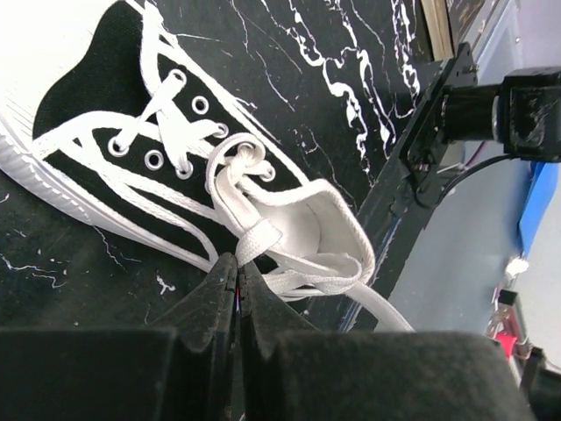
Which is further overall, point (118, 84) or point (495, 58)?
point (495, 58)

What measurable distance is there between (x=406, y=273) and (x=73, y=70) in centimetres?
41.8

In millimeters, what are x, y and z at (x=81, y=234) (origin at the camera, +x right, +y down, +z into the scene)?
(-104, 13, 188)

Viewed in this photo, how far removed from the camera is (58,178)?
0.479 ft

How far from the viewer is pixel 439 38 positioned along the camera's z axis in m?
0.436

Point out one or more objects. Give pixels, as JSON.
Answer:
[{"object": "white lace", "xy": [256, 242]}]

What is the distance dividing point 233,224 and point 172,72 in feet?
0.235

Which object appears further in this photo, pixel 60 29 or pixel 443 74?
pixel 443 74

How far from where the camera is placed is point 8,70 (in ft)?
0.414

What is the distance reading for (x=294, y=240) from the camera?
0.843 feet

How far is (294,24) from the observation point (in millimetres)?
283

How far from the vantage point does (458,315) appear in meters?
0.621

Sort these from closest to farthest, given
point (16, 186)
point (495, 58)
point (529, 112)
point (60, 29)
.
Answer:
point (60, 29) < point (16, 186) < point (529, 112) < point (495, 58)

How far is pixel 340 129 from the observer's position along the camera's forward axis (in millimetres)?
338

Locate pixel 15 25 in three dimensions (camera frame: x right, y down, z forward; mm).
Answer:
(-95, -67, 127)

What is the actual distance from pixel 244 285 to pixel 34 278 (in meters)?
0.130

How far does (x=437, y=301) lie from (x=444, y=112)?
26.1 centimetres

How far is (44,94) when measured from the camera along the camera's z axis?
134 mm
